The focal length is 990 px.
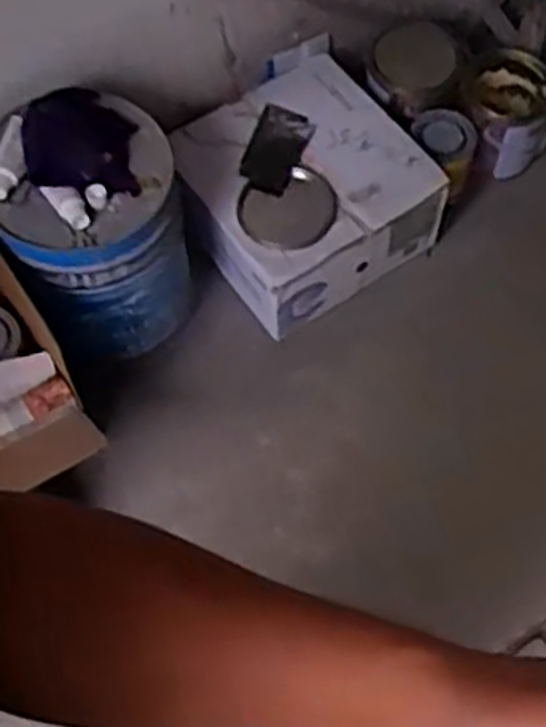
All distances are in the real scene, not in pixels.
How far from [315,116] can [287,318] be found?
0.31m

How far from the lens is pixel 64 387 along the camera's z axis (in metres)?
1.32

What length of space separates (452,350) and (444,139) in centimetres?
34.1

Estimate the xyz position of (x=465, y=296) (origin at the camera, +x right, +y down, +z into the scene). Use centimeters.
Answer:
(33.1, -11.4, 169.4)

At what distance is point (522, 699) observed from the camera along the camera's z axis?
37.0 cm

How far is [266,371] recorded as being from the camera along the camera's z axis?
1562mm

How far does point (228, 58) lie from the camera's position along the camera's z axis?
1509 mm

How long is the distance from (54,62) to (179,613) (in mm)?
1109

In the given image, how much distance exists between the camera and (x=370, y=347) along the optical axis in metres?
1.61

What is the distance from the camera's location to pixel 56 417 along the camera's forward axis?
133.4 centimetres

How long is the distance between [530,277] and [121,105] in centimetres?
78.3

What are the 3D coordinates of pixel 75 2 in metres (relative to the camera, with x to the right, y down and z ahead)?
(-0.250, -0.459, 1.307)

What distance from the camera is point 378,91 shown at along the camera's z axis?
5.156ft

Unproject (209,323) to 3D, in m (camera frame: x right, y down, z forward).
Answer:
(-0.099, -0.061, 1.555)

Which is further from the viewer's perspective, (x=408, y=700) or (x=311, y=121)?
(x=311, y=121)

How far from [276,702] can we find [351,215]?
44.87 inches

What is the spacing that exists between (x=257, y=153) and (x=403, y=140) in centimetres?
22.2

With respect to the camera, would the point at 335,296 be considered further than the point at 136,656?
Yes

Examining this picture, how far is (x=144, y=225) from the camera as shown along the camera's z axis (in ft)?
4.16

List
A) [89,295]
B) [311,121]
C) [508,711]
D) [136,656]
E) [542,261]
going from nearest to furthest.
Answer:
[508,711]
[136,656]
[89,295]
[311,121]
[542,261]

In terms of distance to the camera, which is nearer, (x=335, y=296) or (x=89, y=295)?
(x=89, y=295)

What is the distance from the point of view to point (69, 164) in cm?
127.4

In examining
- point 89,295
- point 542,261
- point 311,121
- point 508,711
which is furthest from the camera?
point 542,261
